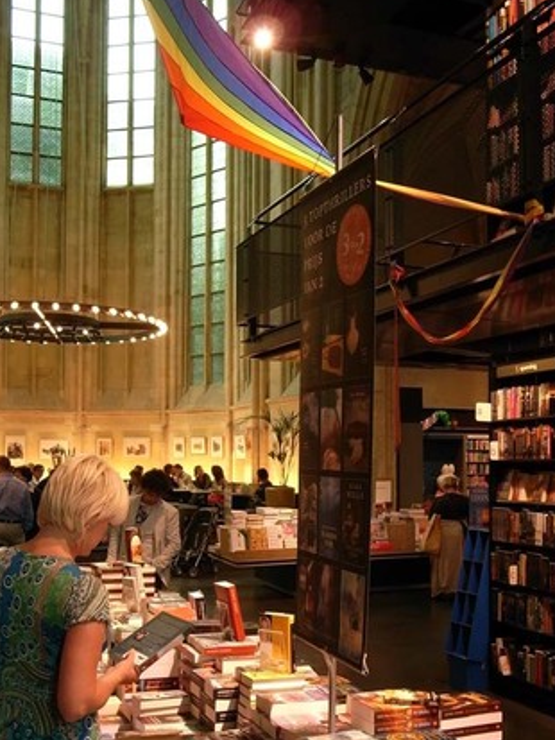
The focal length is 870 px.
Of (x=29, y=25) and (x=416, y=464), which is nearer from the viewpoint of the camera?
(x=416, y=464)

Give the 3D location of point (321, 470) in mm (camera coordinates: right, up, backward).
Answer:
(137, -314, -2711)

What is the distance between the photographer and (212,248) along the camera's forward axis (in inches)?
950

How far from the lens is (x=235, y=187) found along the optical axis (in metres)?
23.2

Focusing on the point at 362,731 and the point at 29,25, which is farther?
the point at 29,25

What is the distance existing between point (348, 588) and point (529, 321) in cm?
434

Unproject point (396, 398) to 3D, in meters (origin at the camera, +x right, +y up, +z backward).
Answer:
(0.45, -0.11, -3.28)

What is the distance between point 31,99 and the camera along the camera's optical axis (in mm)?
25910

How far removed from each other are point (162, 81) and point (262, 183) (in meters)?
6.35

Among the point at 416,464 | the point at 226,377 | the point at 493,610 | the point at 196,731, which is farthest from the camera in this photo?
the point at 226,377

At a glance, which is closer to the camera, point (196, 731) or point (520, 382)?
point (196, 731)

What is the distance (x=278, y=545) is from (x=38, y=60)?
2095cm

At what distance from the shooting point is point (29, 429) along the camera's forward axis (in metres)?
24.7

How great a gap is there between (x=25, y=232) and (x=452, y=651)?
21.9 meters

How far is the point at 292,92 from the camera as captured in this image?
19.1 metres

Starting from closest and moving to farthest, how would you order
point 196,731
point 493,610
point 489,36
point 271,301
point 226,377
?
point 196,731, point 493,610, point 489,36, point 271,301, point 226,377

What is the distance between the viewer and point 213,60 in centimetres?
564

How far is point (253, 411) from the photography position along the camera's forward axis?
20.8 meters

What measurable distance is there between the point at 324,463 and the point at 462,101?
325 inches

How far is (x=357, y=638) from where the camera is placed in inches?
93.9

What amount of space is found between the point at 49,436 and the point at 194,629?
21.9 metres

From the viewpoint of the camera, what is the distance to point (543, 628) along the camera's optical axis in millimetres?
5891

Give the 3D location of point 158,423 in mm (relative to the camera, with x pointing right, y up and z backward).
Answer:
(-3376, -1532, -24709)
